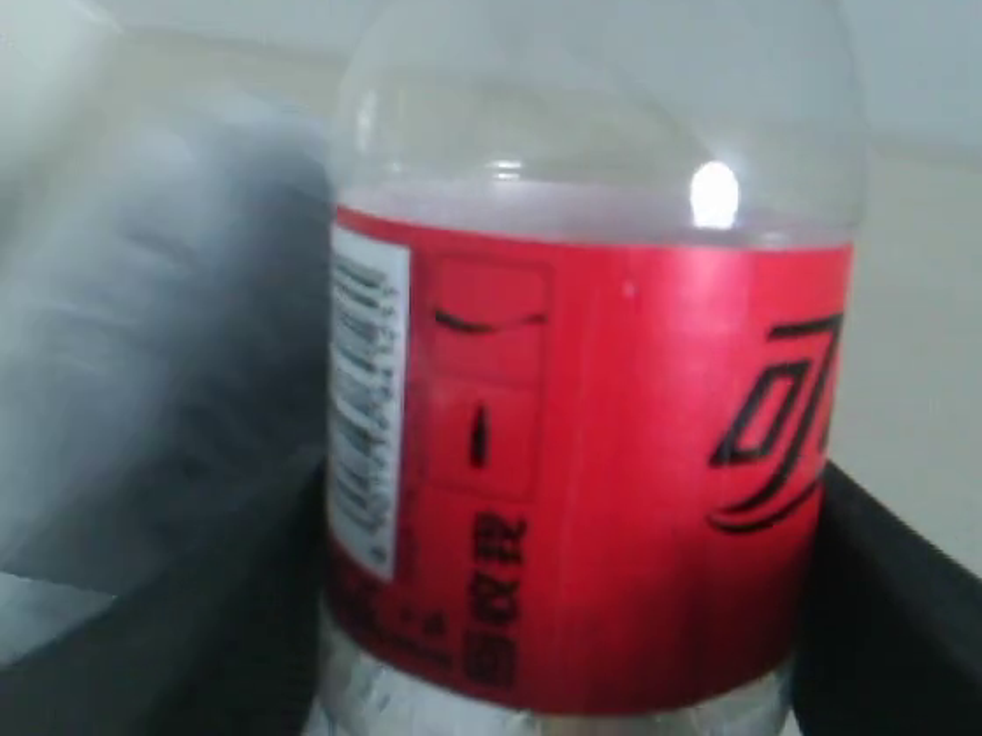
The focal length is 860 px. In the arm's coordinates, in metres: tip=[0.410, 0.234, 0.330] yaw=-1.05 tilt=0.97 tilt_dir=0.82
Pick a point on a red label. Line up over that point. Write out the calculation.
Red label: at (580, 471)
Spot straight below the gripper: (555, 508)
Offset right in the picture: about 0.017 m
Offset up in the picture: about -0.009 m (measured parallel to the ground, though from here the point appears above the landing spot)
Picture right, in the arm's axes = (cos(yaw), sin(yaw)) = (cos(-1.05), sin(-1.05)) = (0.498, -0.867)
Picture up, in the arm's axes = (-sin(yaw), cos(yaw)) = (0.867, 0.498)
Move = offset right * picture right + offset up * picture up = 0.017 * (0.498, -0.867) + (-0.009) * (0.867, 0.498) = (0.001, -0.019) m
Target = tip + move = (0.410, 0.234) + (0.001, -0.019) = (0.411, 0.215) m
Distance to move = sqrt(0.001^2 + (-0.019)^2) = 0.019 m
Lined up already (within 0.02 m)? 0.019 < 0.02, so yes
